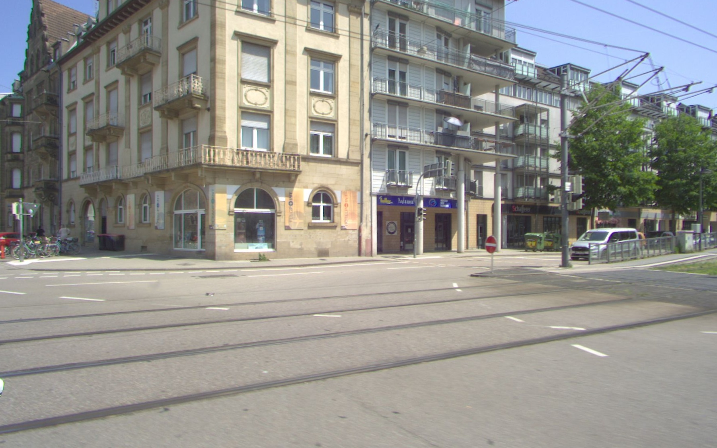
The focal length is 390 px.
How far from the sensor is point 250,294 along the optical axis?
9401 mm

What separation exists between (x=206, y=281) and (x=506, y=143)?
24889mm

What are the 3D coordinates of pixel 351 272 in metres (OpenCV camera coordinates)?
(-0.30, 1.85, 15.80)

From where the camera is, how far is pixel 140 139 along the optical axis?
25.5m

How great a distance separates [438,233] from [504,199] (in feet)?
26.3

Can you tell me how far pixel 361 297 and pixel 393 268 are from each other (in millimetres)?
9091

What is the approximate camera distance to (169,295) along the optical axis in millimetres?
9271

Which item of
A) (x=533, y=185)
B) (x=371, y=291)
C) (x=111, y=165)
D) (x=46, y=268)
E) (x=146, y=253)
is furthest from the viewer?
(x=533, y=185)

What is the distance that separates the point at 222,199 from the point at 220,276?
6.98m

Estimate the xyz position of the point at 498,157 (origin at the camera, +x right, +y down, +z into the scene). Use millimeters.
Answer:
(10534, -4803, 29948)

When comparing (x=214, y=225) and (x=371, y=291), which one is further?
(x=214, y=225)

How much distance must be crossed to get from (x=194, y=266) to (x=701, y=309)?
17.7 metres

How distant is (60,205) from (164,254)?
18.6 meters

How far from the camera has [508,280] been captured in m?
12.5

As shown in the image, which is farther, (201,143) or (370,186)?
(370,186)

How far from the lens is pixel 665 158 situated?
1623 inches

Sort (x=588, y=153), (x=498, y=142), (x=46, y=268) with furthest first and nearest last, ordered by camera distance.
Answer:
1. (x=588, y=153)
2. (x=498, y=142)
3. (x=46, y=268)

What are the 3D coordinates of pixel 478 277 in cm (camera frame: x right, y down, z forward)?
(396, 170, 1313)

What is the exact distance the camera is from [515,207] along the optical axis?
36.5 metres

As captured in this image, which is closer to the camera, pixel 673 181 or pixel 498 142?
pixel 498 142

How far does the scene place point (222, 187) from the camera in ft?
66.6

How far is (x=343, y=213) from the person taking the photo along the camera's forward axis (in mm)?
23581

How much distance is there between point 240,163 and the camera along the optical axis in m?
20.3
